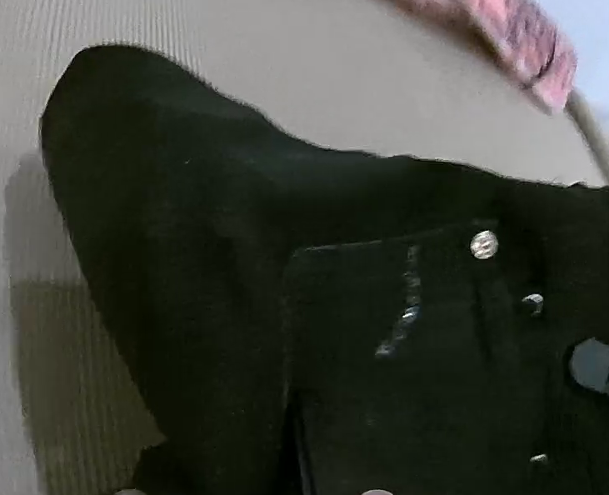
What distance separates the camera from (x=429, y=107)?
38.3 centimetres

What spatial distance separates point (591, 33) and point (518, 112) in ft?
1.340

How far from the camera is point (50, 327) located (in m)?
0.158

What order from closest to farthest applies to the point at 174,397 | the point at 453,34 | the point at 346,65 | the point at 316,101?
the point at 174,397 < the point at 316,101 < the point at 346,65 < the point at 453,34

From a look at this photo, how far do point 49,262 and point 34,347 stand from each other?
1.25 inches

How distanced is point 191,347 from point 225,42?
0.701 ft

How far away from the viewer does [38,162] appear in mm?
178

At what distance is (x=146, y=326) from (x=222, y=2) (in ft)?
0.793

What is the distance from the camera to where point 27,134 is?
179 mm

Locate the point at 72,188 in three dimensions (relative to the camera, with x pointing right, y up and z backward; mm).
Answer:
(-61, 16, -127)

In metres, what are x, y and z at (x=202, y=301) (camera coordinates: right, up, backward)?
(-0.023, -0.012, -0.113)

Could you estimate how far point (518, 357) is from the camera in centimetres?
17.2

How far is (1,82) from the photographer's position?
0.587 ft

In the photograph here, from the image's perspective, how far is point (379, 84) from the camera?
0.349 metres

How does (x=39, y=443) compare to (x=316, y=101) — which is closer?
(x=39, y=443)

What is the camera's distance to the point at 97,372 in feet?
0.533

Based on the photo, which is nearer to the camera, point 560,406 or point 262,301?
point 262,301

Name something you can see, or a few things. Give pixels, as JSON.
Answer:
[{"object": "black heavy-weave cotton pants", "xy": [249, 237]}]
